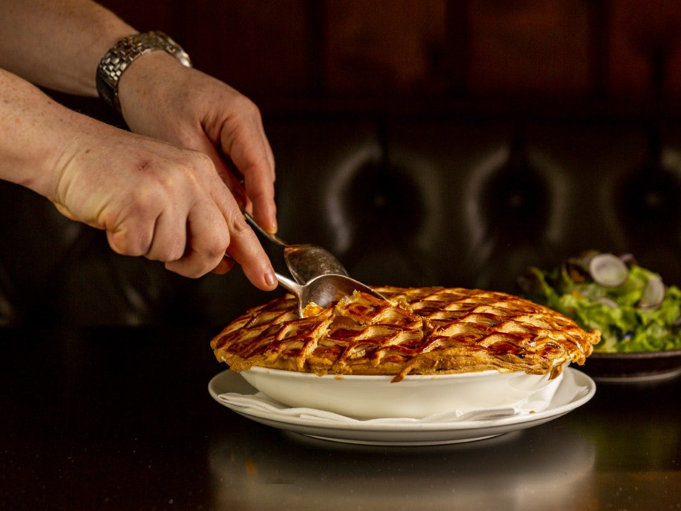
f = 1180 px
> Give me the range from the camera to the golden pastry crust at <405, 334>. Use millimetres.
832mm
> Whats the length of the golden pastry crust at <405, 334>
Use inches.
10.8in
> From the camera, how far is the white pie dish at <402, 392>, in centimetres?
79.5cm
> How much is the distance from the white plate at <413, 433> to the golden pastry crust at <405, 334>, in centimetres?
7.9cm
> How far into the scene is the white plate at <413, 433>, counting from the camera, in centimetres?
78.2cm
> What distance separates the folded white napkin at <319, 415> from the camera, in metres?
0.802m
